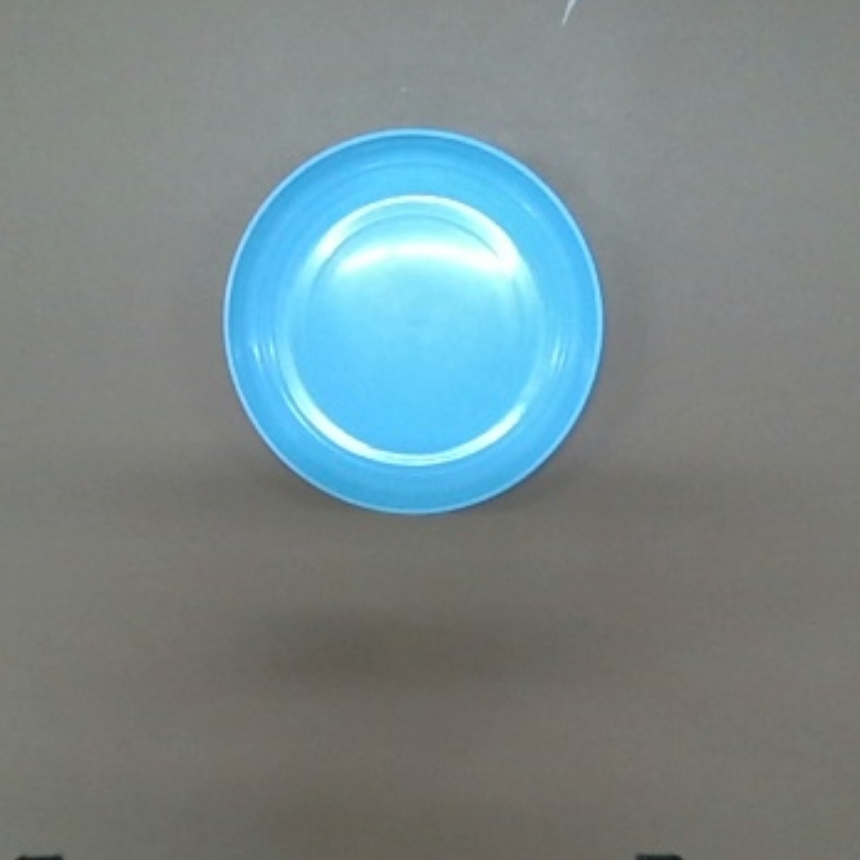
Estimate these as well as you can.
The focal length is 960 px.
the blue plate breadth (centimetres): 19.6
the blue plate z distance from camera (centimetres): 51.8
